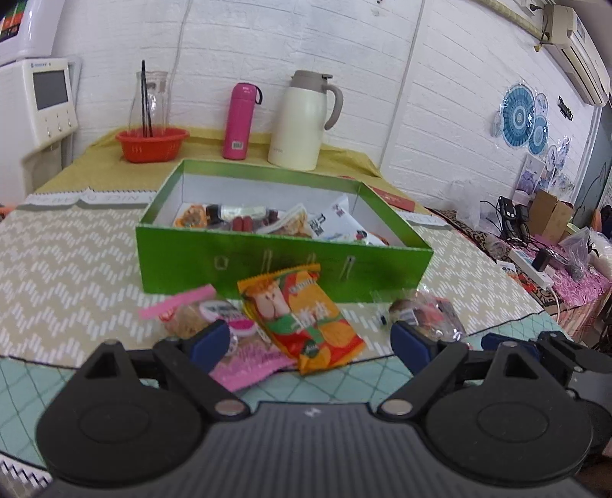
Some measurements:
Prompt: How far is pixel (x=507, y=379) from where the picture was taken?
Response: approximately 2.4 inches

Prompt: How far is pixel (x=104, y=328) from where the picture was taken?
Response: approximately 7.0 inches

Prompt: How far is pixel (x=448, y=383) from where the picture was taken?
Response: approximately 2.9 inches

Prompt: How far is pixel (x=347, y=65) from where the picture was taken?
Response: approximately 27.2 inches

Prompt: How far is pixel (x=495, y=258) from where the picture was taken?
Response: approximately 29.8 inches

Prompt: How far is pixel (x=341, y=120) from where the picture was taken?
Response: approximately 30.9 inches

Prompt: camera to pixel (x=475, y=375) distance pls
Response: approximately 3.3 inches

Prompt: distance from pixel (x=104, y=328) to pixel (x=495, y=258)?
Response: approximately 36.6 inches

